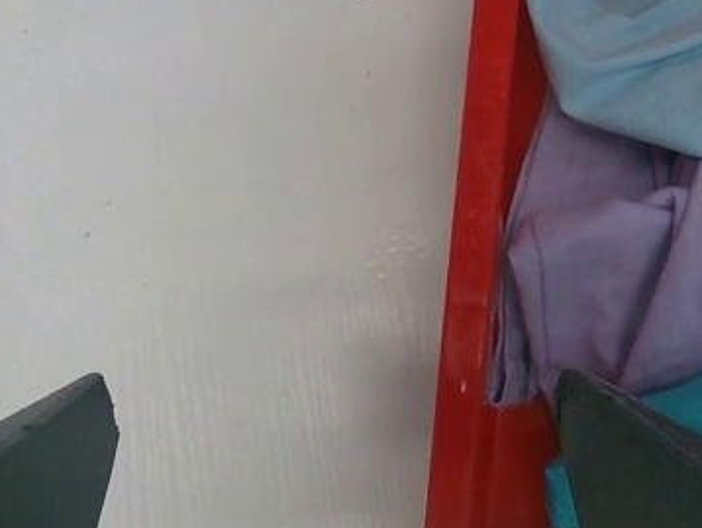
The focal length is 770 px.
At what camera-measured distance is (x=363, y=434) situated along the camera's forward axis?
12.36 inches

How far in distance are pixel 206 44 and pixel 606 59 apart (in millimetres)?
178

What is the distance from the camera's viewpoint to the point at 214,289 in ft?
1.077

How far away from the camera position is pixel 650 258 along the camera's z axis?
0.241m

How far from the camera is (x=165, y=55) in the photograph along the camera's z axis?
1.137 ft

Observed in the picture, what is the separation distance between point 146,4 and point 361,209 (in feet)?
0.459

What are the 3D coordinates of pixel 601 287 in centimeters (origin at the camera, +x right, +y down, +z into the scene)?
(8.2, 0.8, 24.8)

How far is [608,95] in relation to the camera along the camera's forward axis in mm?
256

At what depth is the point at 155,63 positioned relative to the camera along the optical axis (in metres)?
0.346

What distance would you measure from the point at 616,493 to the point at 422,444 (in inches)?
7.80

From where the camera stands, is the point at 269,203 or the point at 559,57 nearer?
the point at 559,57

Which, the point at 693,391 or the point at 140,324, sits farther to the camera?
the point at 140,324

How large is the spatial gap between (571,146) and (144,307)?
18.9 centimetres

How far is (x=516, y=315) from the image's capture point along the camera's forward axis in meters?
0.269

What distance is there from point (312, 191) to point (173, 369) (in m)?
0.098

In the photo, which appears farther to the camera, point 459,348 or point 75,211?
point 75,211

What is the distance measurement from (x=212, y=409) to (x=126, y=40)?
0.565 feet

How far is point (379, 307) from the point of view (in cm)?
31.8

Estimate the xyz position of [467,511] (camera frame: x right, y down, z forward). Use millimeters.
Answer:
(35, 73, 223)

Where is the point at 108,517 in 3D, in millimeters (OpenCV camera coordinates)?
(-105, 109, 321)

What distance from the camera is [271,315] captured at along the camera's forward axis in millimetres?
324
